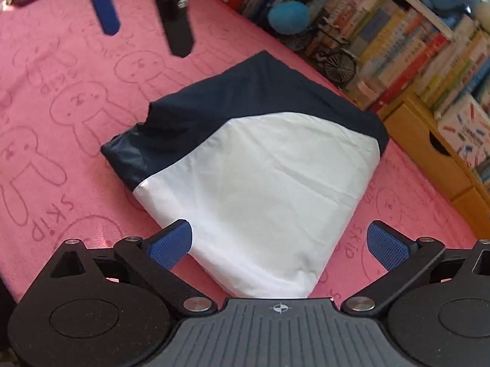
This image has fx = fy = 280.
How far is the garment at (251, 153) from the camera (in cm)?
27.2
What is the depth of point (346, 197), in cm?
28.4
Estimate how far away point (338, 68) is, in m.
0.534
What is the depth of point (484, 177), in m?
0.485
